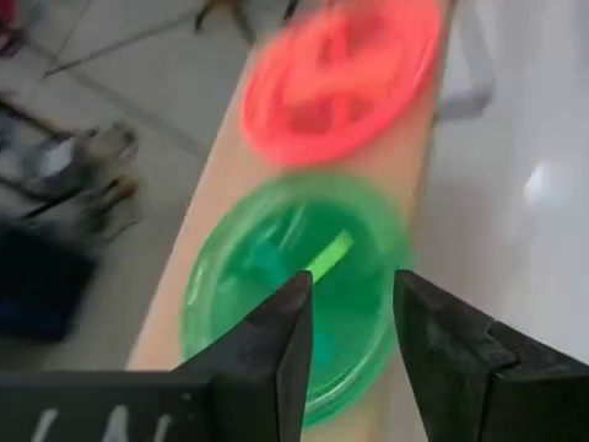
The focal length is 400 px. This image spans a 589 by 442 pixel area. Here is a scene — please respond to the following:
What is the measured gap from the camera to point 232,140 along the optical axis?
1.088 feet

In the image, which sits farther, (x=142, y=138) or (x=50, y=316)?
(x=142, y=138)

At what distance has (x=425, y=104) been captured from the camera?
23.8cm

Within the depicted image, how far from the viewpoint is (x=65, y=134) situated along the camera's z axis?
274.5 centimetres

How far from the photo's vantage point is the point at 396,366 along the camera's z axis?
19.8cm

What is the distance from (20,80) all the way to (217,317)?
4.742m

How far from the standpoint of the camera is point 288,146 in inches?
10.74

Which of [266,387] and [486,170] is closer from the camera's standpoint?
[266,387]

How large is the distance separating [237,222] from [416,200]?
12.1 centimetres

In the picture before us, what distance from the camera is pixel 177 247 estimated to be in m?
0.324

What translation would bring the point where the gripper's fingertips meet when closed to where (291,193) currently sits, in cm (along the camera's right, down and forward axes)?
(-1.8, -3.8, 15.0)

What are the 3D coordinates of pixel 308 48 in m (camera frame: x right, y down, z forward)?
(0.011, -0.129, 0.298)

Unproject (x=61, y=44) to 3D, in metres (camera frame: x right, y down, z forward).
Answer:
(-2.327, -1.769, 4.115)

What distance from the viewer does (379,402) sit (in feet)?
0.635

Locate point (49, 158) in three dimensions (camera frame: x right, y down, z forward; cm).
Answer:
(-164.1, -41.7, 275.9)

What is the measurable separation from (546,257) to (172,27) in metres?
3.154

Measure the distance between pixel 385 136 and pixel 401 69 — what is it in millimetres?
46

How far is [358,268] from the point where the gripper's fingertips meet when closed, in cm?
11.7

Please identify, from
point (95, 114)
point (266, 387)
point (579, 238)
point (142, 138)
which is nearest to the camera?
point (266, 387)

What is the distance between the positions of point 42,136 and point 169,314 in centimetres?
307.7

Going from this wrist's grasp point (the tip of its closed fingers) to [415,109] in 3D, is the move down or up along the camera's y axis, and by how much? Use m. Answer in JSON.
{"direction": "up", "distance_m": 0.088}

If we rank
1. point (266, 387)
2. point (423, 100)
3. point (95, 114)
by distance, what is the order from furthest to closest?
point (95, 114) > point (423, 100) > point (266, 387)

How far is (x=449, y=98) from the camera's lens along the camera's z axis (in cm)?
40.6

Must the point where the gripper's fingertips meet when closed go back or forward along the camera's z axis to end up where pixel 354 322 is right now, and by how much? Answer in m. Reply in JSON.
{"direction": "forward", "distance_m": 0.107}

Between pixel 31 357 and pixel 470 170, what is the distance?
258.7 cm

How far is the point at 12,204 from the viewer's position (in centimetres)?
270.1
